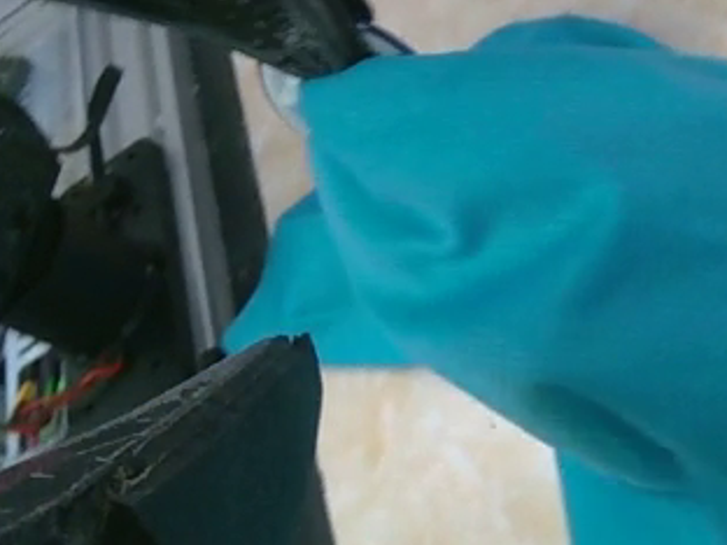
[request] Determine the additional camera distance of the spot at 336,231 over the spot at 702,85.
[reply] 30 mm
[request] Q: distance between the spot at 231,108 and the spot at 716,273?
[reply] 444 mm
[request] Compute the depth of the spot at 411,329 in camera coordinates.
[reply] 196 mm
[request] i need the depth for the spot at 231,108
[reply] 580 mm
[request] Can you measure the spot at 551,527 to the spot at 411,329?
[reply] 187 mm
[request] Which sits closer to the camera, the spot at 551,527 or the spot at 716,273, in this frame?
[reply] the spot at 716,273
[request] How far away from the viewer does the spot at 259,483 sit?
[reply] 131 mm
